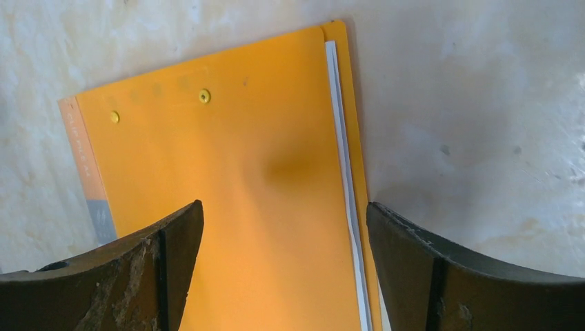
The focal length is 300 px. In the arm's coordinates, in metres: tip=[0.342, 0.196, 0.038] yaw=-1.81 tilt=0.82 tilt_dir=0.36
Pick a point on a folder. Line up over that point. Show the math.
Folder: pixel (226, 130)
Where the gripper would land: (304, 197)
Gap right in the picture ≈ -0.053 m
Gap up in the picture ≈ 0.035 m
Picture right, in the arm's axes = (cos(yaw), sin(yaw)) = (cos(-1.81), sin(-1.81)) = (-0.237, -0.972)
Picture up, in the arm's axes = (-sin(yaw), cos(yaw)) = (0.972, -0.237)
Move = gap right × picture right + gap up × picture up = -0.053 × (-0.237, -0.972) + 0.035 × (0.972, -0.237) = (0.047, 0.043) m
New position = tip + move = (0.342, 0.196) + (0.047, 0.043) = (0.389, 0.239) m
Length of the move = √(0.047² + 0.043²) = 0.064 m
Already lined up (within 0.02 m)? 0.064 ≥ 0.02, so no
